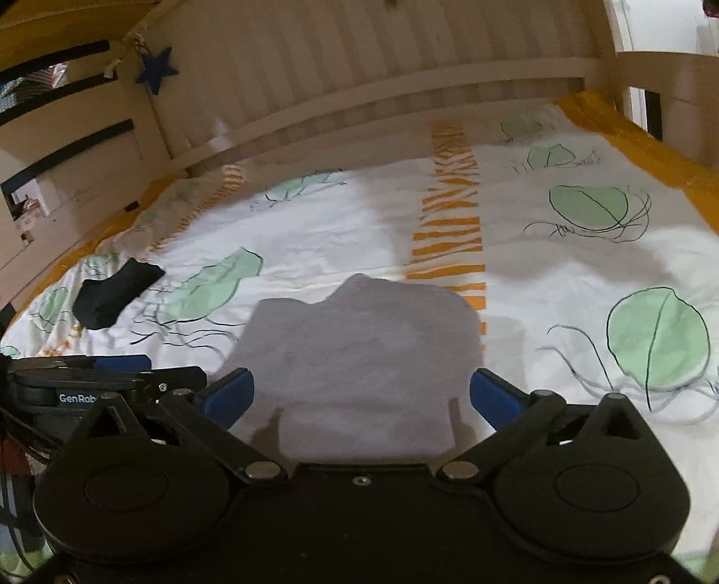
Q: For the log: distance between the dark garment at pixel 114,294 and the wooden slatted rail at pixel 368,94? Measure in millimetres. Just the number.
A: 985
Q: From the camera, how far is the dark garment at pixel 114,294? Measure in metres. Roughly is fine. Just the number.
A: 0.62
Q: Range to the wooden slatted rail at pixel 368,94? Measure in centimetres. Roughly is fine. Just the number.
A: 100
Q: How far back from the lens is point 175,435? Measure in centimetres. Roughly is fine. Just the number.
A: 7
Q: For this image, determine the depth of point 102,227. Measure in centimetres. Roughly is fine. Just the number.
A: 104
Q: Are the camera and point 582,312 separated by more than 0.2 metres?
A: Yes
